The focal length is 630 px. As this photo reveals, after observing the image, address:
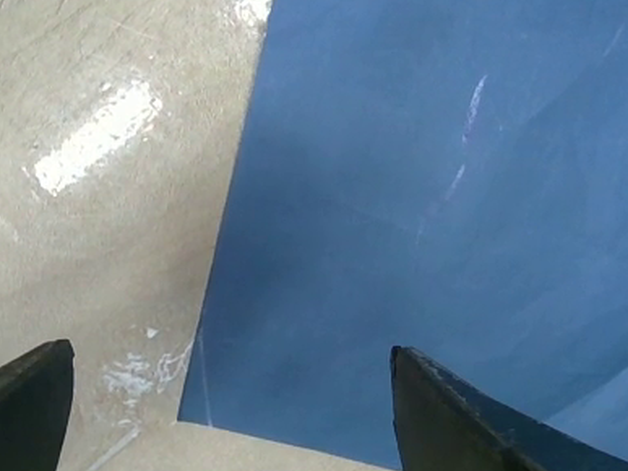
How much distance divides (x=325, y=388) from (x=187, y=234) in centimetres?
7.2

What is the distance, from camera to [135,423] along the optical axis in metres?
0.22

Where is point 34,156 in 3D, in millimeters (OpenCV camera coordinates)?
(-88, -25, 194)

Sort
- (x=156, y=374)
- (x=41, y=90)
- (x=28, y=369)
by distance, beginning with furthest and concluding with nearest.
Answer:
(x=156, y=374)
(x=41, y=90)
(x=28, y=369)

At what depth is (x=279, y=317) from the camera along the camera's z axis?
213 millimetres

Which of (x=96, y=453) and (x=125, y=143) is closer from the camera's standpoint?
(x=125, y=143)

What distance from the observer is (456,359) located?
221 mm

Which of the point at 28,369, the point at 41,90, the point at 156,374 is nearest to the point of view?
the point at 28,369

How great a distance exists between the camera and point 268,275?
0.21 meters

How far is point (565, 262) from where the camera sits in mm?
217

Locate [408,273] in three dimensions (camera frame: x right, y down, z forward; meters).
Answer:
(0.031, 0.013, 0.214)

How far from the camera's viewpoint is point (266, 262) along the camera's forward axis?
208mm

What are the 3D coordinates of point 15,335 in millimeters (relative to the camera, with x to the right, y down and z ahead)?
(-101, 34, 205)

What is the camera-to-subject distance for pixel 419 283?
0.21 m

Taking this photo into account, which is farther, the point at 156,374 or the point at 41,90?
the point at 156,374

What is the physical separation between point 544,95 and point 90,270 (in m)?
0.16

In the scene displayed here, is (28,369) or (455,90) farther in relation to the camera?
(455,90)

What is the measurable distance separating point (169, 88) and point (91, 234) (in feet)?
0.17

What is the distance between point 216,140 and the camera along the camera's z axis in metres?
0.20

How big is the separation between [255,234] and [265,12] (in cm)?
6.9

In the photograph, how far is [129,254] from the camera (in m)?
0.20

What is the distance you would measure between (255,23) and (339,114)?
0.04 meters

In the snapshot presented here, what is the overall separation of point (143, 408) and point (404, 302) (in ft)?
0.32
